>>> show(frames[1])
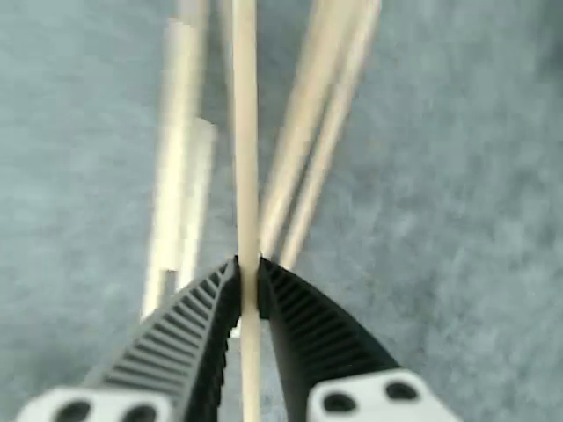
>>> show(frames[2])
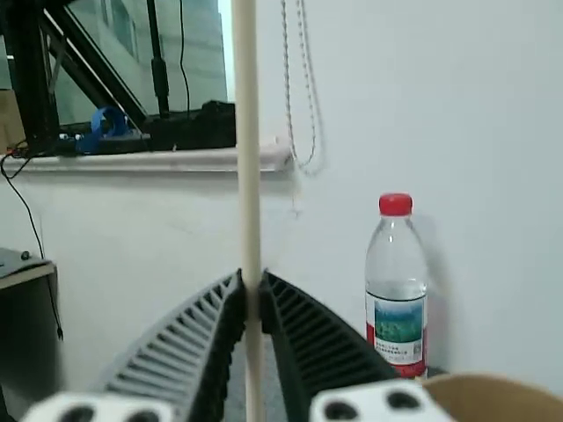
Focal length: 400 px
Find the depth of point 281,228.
In camera coordinates, point 281,228 has a depth of 567 millimeters.
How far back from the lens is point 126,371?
From the viewpoint of this photo, point 126,371 is 82 millimeters away.
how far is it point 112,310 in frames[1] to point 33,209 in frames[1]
Taking depth into account, point 112,310 in frames[1] and point 33,209 in frames[1] are 74 millimeters apart.
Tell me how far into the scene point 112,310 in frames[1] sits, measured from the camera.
Measured from the camera, point 112,310 in frames[1] is 228 millimeters away.
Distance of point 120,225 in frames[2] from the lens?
Seen from the camera, point 120,225 in frames[2] lies at a depth of 779 millimeters.
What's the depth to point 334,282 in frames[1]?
Point 334,282 in frames[1] appears at a camera distance of 204 millimeters.
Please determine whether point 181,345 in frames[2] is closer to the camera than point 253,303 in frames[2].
yes
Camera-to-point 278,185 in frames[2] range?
The camera is separated from point 278,185 in frames[2] by 557 millimeters.
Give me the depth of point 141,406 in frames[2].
Along the camera's viewing axis, point 141,406 in frames[2] is 70 millimeters out.
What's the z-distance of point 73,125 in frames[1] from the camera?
The depth of point 73,125 in frames[1] is 218 millimeters.
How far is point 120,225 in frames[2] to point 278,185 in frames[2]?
The real-world distance between point 120,225 in frames[2] and point 278,185 in frames[2] is approximately 386 millimeters.
